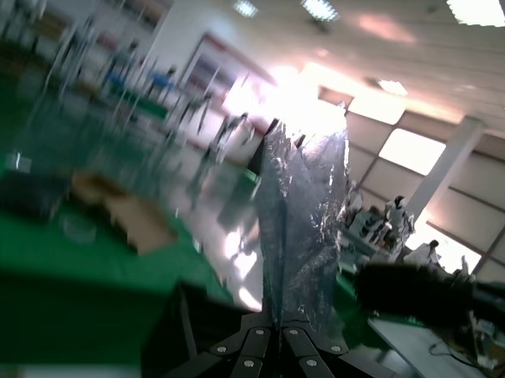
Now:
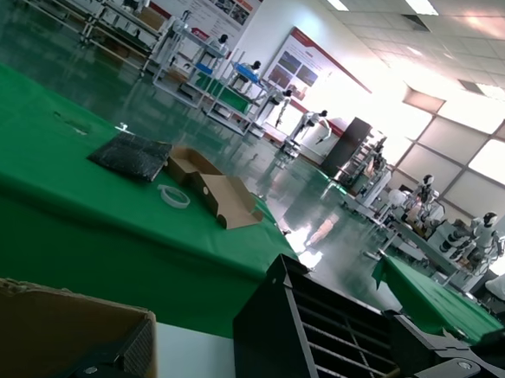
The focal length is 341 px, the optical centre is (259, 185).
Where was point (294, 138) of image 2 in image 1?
[218, 143]
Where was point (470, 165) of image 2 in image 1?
[380, 154]
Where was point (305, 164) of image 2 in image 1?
[231, 167]
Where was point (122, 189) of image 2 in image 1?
[15, 230]
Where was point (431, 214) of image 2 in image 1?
[351, 202]
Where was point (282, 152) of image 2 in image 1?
[208, 157]
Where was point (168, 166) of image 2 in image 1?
[71, 197]
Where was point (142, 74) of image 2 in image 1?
[45, 88]
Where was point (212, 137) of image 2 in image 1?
[133, 148]
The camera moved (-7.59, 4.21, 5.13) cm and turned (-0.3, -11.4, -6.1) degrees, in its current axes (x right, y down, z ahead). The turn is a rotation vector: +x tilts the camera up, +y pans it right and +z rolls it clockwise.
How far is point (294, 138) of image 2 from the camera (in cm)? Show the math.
In image 1: (218, 143)
Lens distortion: small
Corrected for the turn = (218, 143) rotated by (0.3, 11.4, 6.1) degrees = (291, 141)
Parallax in x = 291 - 294 = -3 px, too small to triangulate
Estimated depth ≈ 842.7 cm
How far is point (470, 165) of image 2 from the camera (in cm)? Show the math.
In image 1: (380, 154)
Lens distortion: small
Corrected for the turn = (380, 154) rotated by (0.3, 11.4, 6.1) degrees = (466, 167)
Parallax in x = 466 - 470 = -4 px, too small to triangulate
Estimated depth ≈ 800.4 cm
